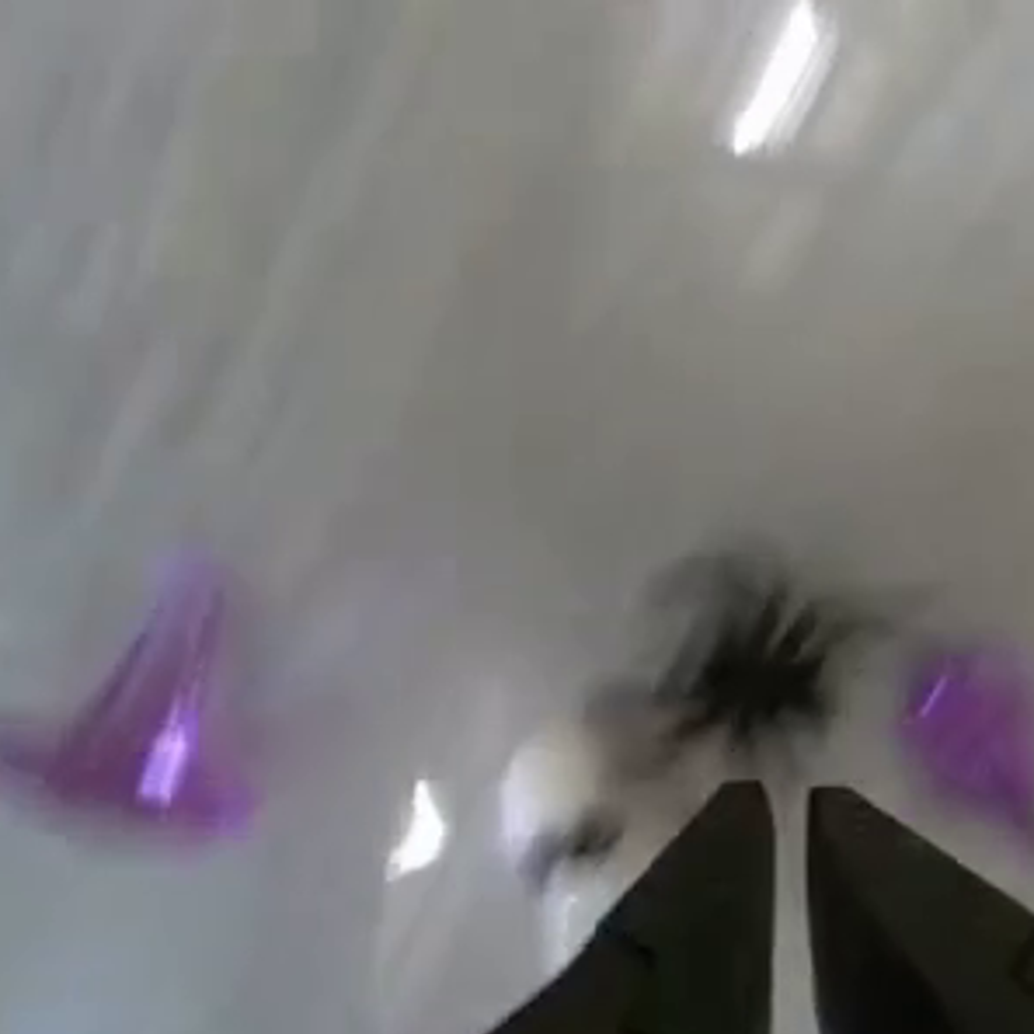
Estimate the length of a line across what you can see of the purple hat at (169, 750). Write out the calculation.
True span ≈ 2.0 cm
Edge pixels: (106, 675), (231, 825)
Span in pixels = √((231 − 106)² + (825 − 675)²) = 195 px
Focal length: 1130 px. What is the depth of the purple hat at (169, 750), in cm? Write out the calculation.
Distance = focal length × true span ÷ span in pixels = 1130 × 2.0 ÷ 195 = 11.6 cm
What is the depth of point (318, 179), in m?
0.091
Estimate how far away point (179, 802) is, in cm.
11.4
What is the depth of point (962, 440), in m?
0.110
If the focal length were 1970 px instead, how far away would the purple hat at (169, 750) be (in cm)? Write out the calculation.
Distance = focal length × true span ÷ span in pixels = 1970 × 2.0 ÷ 195 = 20.2 cm
